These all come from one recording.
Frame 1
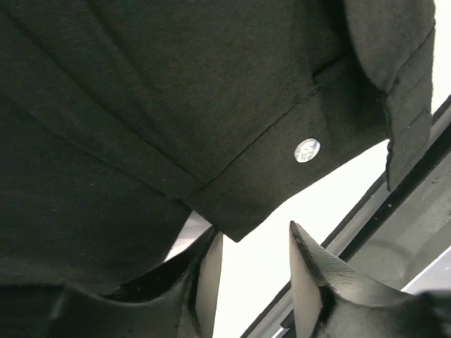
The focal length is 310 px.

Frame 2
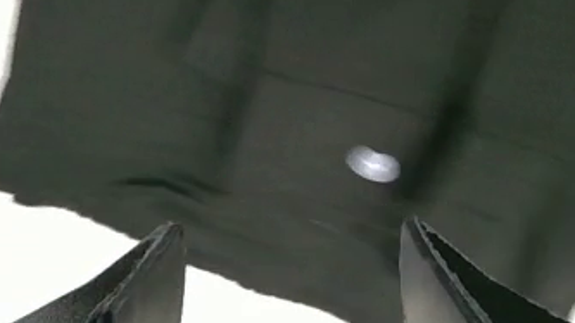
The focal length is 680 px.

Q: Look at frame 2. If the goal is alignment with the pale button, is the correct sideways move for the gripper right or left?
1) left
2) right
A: 2
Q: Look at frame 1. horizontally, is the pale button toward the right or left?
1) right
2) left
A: 1
